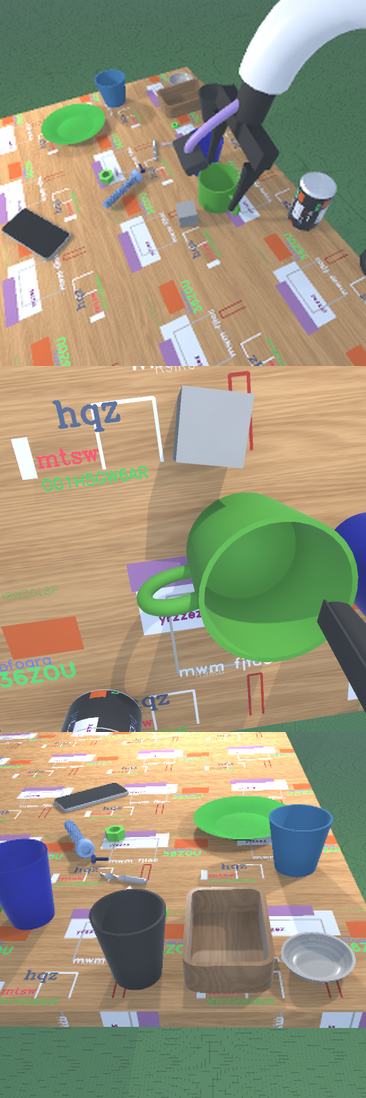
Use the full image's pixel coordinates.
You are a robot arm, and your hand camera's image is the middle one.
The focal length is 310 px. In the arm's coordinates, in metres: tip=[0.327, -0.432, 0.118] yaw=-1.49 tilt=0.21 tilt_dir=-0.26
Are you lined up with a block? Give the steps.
Block: pixel (212, 426)
Spot straight below the gripper: (153, 513)
Gap right in the image ≈ 0.034 m
Gap up in the image ≈ 0.056 m
Image right, in the arm's axes = (cos(yaw), sin(yaw)) = (cos(-1.49), sin(-1.49)) = (0.081, -0.997)
Image up, in the arm's axes = (-sin(yaw), cos(yaw)) = (0.997, 0.081)
Move = gap right * image right + gap up * image up = 0.034 * (0.081, -0.997) + 0.056 * (0.997, 0.081) = (0.059, -0.029) m
New position = tip + move = (0.327, -0.432) + (0.059, -0.029) = (0.386, -0.461) m
Distance to move = sqrt(0.059^2 + (-0.029)^2) = 0.066 m
Lined up (within 0.02 m)? 0.066 >= 0.02, so no
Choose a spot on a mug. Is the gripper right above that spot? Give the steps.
Mug: pixel (258, 577)
Spot straight below the gripper: (153, 513)
Gap right in the image ≈ 0.079 m
Gap up in the image ≈ -0.051 m
Image right, in the arm's axes = (cos(yaw), sin(yaw)) = (cos(-1.49), sin(-1.49)) = (0.081, -0.997)
Image up, in the arm's axes = (-sin(yaw), cos(yaw)) = (0.997, 0.081)
Move = gap right * image right + gap up * image up = 0.079 * (0.081, -0.997) + (-0.051) * (0.997, 0.081) = (-0.044, -0.083) m
New position = tip + move = (0.327, -0.432) + (-0.044, -0.083) = (0.283, -0.515) m
Distance to move = sqrt((-0.044)^2 + (-0.083)^2) = 0.094 m
Lined up (within 0.02 m)? 0.094 >= 0.02, so no
